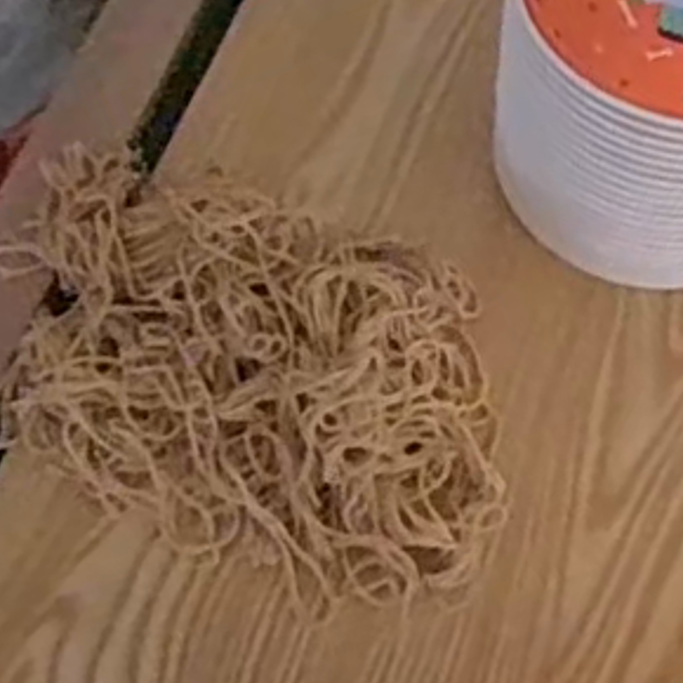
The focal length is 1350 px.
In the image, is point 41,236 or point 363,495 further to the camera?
point 41,236

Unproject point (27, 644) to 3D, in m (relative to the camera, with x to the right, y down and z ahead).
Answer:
(-0.139, 0.133, 0.613)

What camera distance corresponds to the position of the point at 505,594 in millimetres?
612

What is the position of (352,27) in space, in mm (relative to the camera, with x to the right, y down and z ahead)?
(6, -175, 738)

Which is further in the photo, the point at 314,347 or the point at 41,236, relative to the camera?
the point at 41,236

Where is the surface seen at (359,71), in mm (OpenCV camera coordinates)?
(10, -147, 725)

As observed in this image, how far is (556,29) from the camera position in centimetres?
53.6

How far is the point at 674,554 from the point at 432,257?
18.0cm

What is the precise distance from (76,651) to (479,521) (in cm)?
18.8

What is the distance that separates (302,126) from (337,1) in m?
0.088

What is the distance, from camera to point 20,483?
63.6 cm

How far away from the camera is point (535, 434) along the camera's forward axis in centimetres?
64.3

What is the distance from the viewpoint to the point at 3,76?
3.343 ft

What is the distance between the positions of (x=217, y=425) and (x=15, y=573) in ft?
0.368

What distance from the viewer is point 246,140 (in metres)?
0.705

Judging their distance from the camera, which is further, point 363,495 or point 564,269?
point 564,269

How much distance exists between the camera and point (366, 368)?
614 mm

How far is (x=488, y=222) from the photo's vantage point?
68.3cm

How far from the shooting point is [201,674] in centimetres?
60.9

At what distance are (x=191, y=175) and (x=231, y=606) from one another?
0.218m

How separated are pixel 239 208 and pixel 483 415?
154mm
